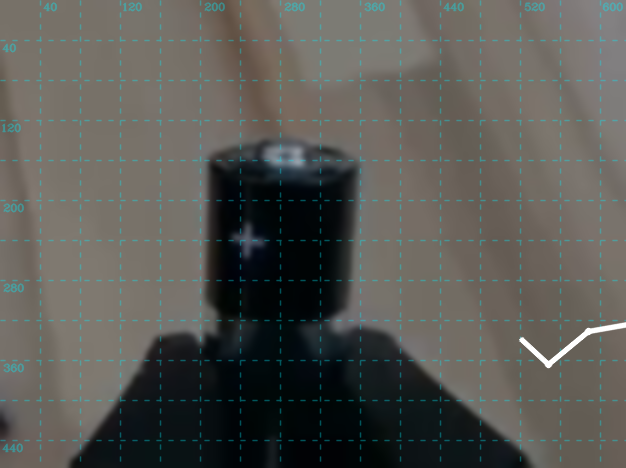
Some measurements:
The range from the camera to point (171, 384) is 9 cm.
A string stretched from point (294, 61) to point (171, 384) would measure 25 cm.
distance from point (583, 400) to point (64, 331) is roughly 13 cm
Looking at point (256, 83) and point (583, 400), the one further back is point (256, 83).
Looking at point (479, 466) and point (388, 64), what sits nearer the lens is point (479, 466).
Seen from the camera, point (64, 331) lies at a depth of 28 cm.
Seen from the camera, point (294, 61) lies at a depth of 33 cm.
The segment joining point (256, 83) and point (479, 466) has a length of 26 cm.
